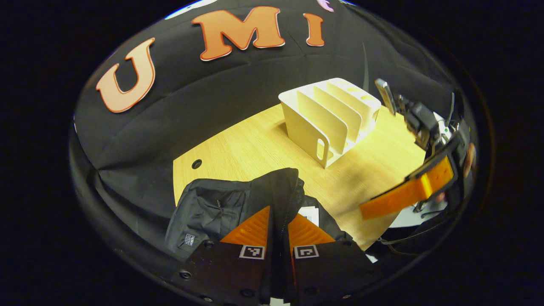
Between the wooden table seen at 255,148 and the point at 307,138, the one more in the foreground is the point at 307,138.
The picture puts the point at 311,78 at a depth of 26.1 inches.
The point at 218,187 and the point at 283,212 differ in depth, and the closer of them is the point at 283,212.
The distance between the camera and the point at 264,222 comes out to 4.2 inches.
Seen from the camera, the point at 253,148 lies at a depth of 20.9 inches.
The camera depth at the point at 274,85 is 23.4 inches.
